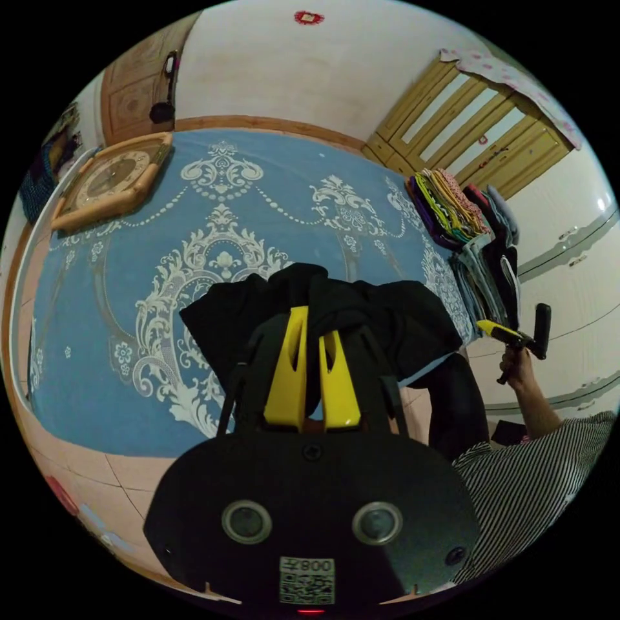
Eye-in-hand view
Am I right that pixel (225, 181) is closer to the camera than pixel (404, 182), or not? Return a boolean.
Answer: true
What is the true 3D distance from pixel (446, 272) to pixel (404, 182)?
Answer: 24.3 inches
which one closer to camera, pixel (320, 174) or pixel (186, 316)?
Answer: pixel (186, 316)
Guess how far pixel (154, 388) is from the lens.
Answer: 8.9 inches
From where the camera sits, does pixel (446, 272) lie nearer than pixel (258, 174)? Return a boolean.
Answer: false
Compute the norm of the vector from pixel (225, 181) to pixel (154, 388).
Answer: 20.6 inches
